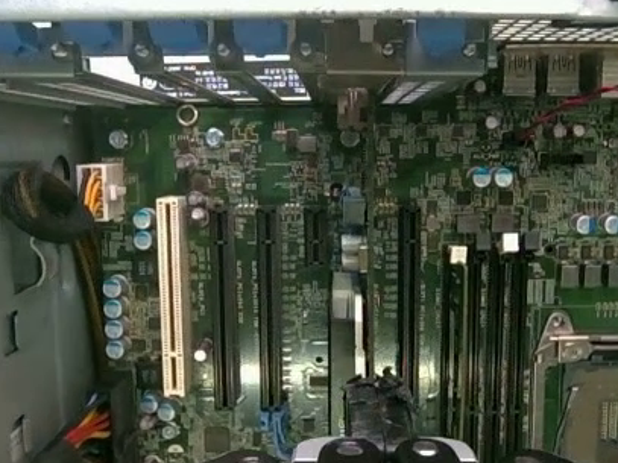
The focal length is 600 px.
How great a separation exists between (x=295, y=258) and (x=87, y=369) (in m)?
0.104

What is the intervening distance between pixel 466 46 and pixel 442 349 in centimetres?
15.8

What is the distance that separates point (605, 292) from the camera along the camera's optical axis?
0.851ft

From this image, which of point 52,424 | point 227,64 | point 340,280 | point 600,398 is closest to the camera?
point 227,64

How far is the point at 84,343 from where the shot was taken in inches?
10.61

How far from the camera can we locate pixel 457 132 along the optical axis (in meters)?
0.254

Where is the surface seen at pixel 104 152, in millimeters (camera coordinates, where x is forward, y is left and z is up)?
(262, 88, 34)

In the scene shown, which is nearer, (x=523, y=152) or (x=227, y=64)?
(x=227, y=64)

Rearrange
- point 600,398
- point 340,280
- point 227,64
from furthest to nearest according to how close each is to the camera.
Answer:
point 600,398, point 340,280, point 227,64

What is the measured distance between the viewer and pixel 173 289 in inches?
10.13

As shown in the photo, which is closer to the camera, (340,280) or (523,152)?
(340,280)

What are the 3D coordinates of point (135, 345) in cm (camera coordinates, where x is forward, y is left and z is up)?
(27.1, 7.6, -5.0)

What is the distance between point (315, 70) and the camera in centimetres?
15.1

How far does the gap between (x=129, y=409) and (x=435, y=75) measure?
7.83 inches

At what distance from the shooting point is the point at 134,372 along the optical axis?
0.271m

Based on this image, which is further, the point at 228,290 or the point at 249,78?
the point at 228,290

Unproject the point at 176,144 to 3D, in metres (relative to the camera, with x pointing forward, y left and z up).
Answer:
(0.260, 0.057, 0.037)

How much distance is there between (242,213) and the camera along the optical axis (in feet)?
0.864

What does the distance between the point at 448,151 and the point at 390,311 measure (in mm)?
75

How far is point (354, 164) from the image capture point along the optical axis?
25.8cm

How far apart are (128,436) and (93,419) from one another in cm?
2.3

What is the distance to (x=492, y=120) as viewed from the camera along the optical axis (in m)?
0.250

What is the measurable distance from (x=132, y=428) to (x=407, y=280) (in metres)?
0.136
